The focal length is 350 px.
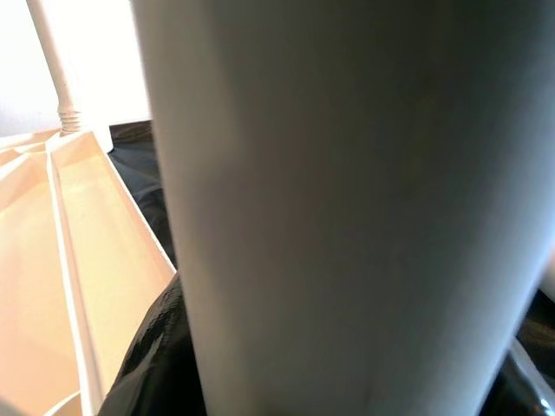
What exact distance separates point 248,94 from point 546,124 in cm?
4.0

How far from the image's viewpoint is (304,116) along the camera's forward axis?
0.151ft

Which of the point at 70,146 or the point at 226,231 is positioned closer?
the point at 226,231

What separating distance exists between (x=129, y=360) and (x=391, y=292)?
0.05m

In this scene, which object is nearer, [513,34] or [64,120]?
[513,34]

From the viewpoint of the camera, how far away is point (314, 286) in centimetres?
5.5

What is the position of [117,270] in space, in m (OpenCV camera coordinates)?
(-0.106, 0.046, 0.232)

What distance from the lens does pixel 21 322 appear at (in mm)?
199

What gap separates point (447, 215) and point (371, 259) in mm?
12

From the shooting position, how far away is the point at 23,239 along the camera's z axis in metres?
0.28

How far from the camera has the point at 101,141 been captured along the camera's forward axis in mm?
451

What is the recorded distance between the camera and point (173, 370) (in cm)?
6.1

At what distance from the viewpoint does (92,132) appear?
439 mm

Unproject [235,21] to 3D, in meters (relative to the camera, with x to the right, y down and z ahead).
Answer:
(-0.005, -0.023, 0.044)

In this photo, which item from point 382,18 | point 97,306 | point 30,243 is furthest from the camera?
point 30,243

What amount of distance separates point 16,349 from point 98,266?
0.219 ft

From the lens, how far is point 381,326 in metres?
0.06

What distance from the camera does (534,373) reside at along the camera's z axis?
6.3 centimetres

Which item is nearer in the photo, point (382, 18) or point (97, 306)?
point (382, 18)

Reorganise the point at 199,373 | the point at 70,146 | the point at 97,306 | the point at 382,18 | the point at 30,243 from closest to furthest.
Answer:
the point at 382,18 < the point at 199,373 < the point at 97,306 < the point at 30,243 < the point at 70,146

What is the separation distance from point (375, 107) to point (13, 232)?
1.138 ft

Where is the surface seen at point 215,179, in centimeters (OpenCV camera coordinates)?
(-0.9, -0.3, 5.3)

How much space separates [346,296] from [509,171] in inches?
1.15
